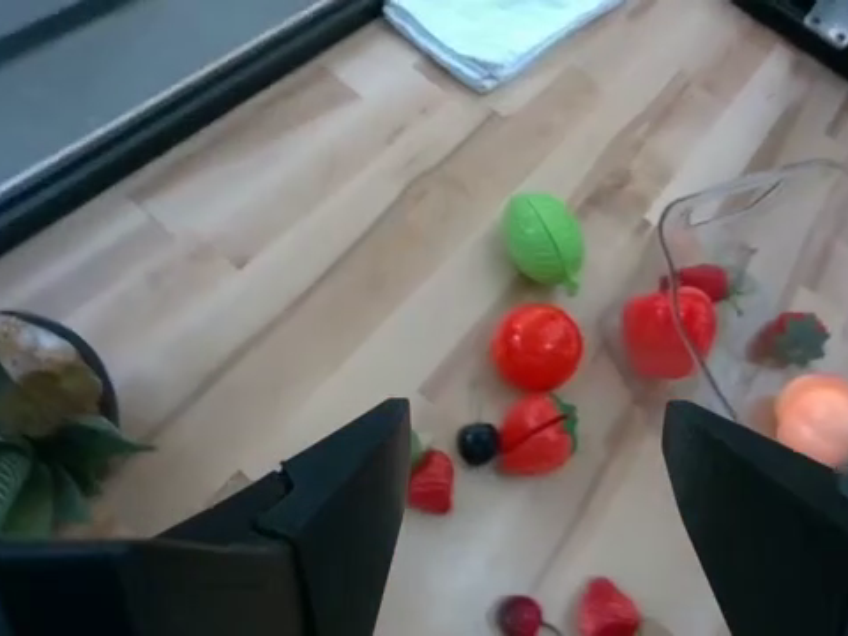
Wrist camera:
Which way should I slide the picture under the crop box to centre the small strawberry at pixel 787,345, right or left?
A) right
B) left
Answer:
B)
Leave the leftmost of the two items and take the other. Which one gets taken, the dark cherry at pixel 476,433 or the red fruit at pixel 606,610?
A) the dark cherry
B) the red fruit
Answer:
B)
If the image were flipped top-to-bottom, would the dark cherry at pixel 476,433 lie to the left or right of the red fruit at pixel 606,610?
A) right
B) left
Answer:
B)
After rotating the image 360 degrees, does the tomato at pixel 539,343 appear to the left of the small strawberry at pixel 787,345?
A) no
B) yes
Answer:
B)
